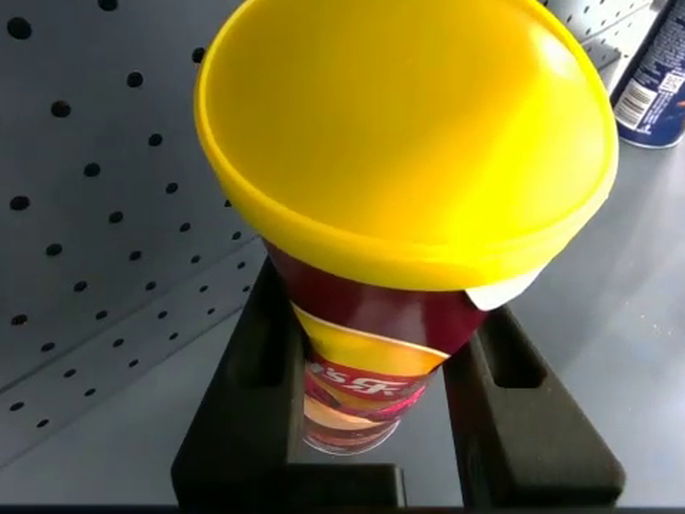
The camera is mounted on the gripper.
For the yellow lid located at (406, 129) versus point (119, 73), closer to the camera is the yellow lid located at (406, 129).
